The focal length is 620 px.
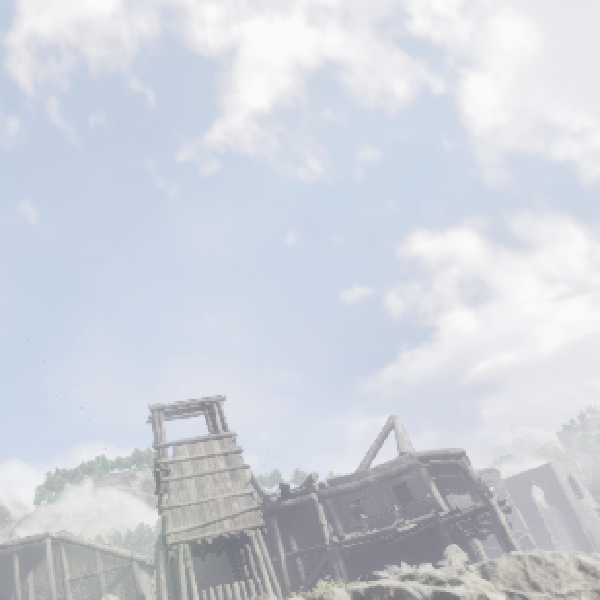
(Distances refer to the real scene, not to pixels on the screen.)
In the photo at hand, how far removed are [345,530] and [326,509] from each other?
4.40 feet

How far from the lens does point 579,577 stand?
19.9 metres

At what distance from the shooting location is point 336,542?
28.1 m

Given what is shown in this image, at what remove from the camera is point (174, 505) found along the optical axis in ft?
75.4

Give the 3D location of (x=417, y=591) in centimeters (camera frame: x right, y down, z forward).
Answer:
(295, 802, 1756)

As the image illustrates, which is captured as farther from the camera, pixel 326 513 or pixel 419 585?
pixel 326 513

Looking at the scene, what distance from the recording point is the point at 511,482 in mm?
79225

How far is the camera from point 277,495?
30865 millimetres

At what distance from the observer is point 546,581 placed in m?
20.0

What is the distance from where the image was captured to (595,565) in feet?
66.1

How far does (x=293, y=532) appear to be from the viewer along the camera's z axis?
102 feet

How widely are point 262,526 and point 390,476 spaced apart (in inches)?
376

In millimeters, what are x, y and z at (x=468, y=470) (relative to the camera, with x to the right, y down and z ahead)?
(7277, 8089, 30380)

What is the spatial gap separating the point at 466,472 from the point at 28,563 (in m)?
29.1

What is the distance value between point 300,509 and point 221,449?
271 inches

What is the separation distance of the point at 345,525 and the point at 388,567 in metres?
7.50

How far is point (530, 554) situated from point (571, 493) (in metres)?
61.3

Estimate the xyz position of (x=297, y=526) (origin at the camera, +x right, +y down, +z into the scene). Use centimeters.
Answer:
(-48, 1155, 3124)

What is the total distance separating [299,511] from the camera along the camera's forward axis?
31.6m
